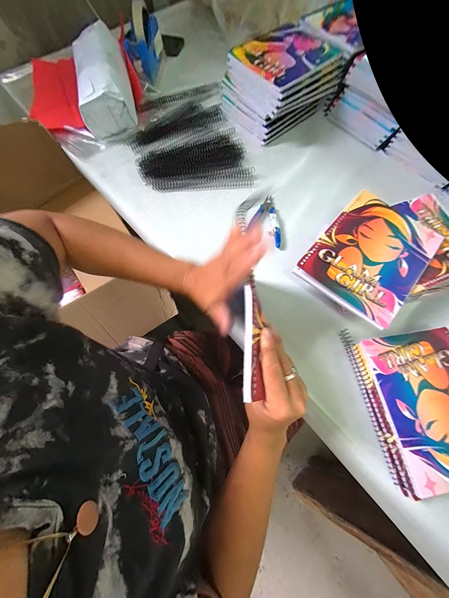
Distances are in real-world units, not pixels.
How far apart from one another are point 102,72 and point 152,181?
0.215 metres

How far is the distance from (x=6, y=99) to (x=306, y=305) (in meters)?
0.944

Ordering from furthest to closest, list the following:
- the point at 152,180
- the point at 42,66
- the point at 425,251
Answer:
1. the point at 42,66
2. the point at 152,180
3. the point at 425,251

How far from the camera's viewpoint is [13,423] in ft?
0.454

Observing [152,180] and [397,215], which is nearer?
[397,215]

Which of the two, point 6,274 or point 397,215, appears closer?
point 6,274

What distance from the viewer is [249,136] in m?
0.501

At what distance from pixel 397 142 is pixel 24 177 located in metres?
0.895

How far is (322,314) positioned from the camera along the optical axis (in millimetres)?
372

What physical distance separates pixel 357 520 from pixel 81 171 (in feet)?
3.715

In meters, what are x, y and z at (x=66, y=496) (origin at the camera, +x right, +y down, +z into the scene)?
(-0.106, 0.133, 0.143)

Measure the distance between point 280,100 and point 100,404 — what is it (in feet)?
1.895

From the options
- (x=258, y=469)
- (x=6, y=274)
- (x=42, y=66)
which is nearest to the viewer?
(x=6, y=274)

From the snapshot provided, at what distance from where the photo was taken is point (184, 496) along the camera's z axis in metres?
0.230

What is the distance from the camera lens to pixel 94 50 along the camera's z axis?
43.6 cm

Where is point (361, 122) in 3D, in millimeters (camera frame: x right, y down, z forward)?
(321, -413, 497)

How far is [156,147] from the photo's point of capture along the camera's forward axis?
47.5 cm

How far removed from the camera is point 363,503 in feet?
1.976

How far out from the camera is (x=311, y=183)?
46.9cm

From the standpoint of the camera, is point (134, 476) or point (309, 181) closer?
point (134, 476)

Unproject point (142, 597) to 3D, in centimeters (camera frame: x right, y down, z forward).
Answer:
(-5.8, 21.2, 15.0)

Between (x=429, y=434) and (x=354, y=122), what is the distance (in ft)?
2.105

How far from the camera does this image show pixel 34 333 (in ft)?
0.623
